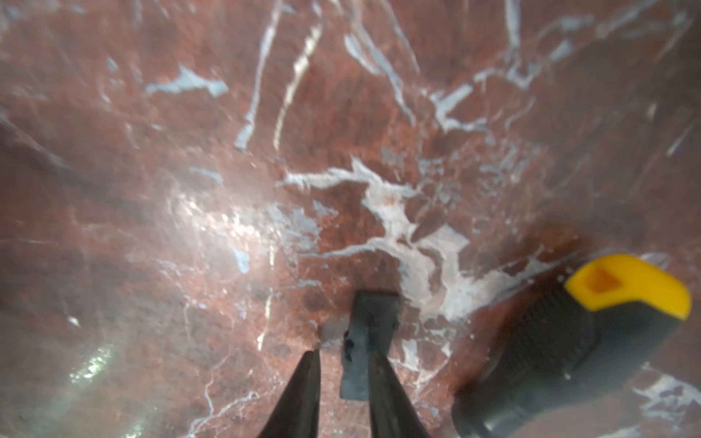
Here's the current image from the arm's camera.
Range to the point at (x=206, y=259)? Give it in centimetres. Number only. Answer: 8.8
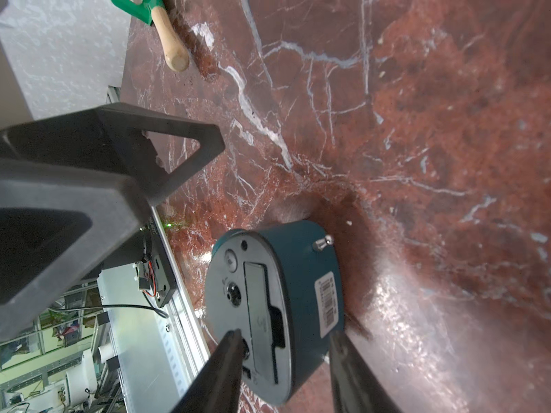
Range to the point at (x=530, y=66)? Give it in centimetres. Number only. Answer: 8.3
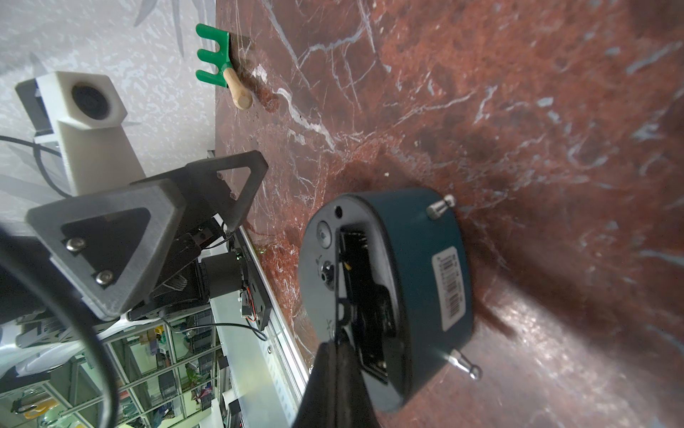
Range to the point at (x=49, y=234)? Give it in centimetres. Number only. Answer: 12.2
